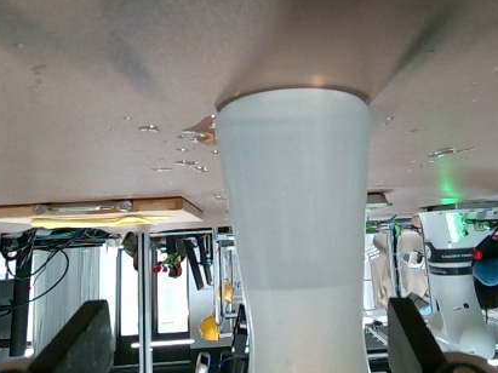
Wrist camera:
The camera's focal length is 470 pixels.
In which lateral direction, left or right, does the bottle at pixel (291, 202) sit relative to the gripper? Going by the photo, right.
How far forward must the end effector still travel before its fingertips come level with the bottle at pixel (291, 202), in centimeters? Roughly 2.3 cm.
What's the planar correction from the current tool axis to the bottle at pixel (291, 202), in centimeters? Move 1.5 cm to the right and 3.0 cm up.
